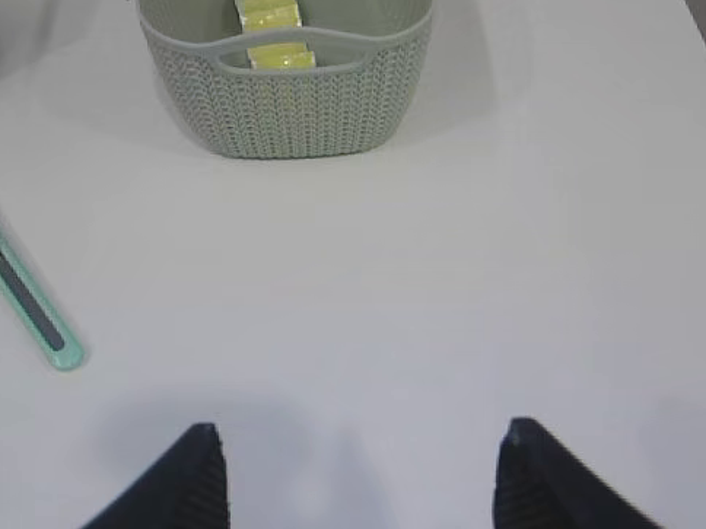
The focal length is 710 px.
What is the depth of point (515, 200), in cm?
40.9
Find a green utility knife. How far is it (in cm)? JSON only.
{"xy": [3, 264], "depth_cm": 36.6}
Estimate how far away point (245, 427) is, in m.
0.331
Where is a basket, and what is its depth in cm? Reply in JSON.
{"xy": [366, 16], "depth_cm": 49.3}
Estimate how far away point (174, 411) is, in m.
0.335
